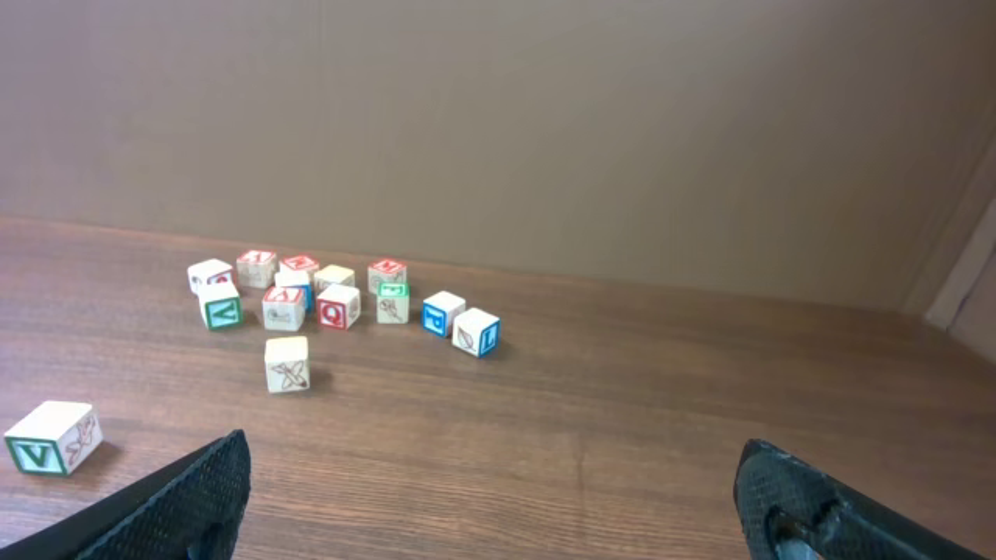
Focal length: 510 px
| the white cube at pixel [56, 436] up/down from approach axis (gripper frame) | 13 centimeters down. |
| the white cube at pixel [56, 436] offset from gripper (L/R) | 25 centimeters to the left. |
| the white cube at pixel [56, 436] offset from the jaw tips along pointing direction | 15 centimeters. |
